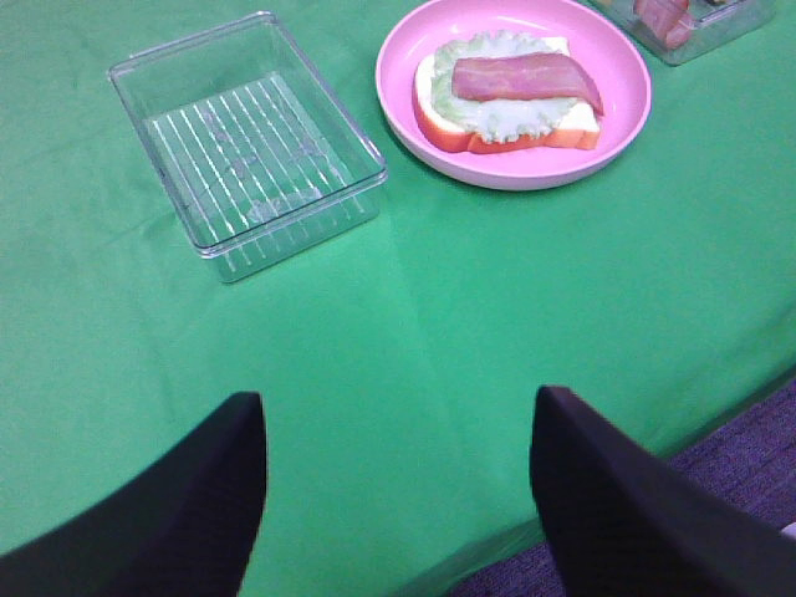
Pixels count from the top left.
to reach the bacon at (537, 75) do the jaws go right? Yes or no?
Yes
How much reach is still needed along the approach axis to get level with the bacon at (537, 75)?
Around 388 millimetres
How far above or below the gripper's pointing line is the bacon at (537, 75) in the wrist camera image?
46 millimetres up
